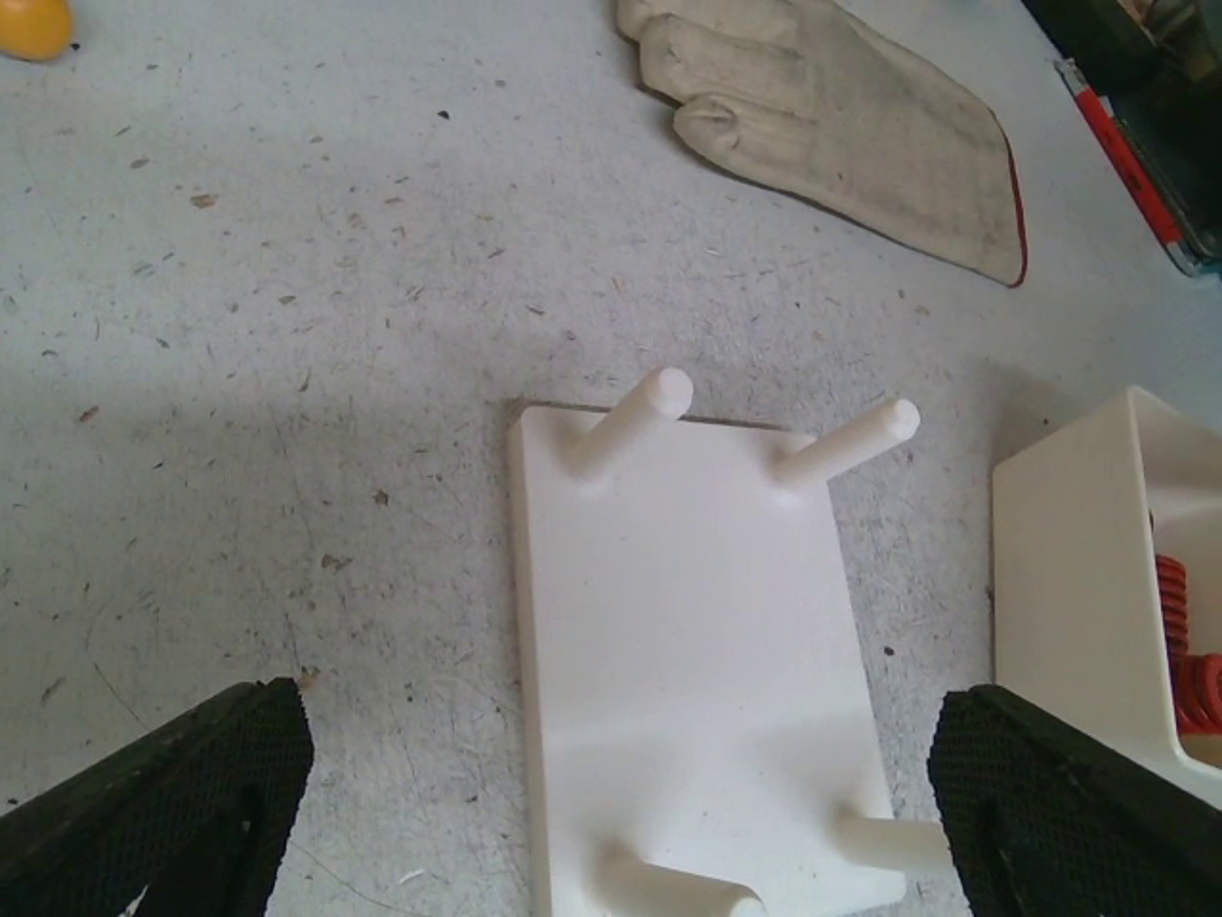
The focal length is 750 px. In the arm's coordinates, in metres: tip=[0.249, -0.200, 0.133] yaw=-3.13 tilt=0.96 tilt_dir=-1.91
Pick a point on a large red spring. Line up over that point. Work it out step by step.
Large red spring: pixel (1194, 673)
Going straight down, the gripper lands at: (425, 771)
Gap right in the image ≈ 0.279 m
Gap up in the image ≈ 0.037 m
Image right, in the arm's axes = (cos(yaw), sin(yaw)) = (cos(-3.13), sin(-3.13)) = (-1.000, -0.012)
Image up, in the arm's axes = (-sin(yaw), cos(yaw)) = (0.012, -1.000)
Move = gap right · image right + gap up · image up = 0.279 · (-1.000, -0.012) + 0.037 · (0.012, -1.000) = (-0.279, -0.040) m
Goal = tip + move = (0.249, -0.200) + (-0.279, -0.040) = (-0.030, -0.240) m
Length of the move = √((-0.279)² + (-0.040)²) = 0.282 m
Already lined up (within 0.02 m)? 0.282 ≥ 0.02, so no
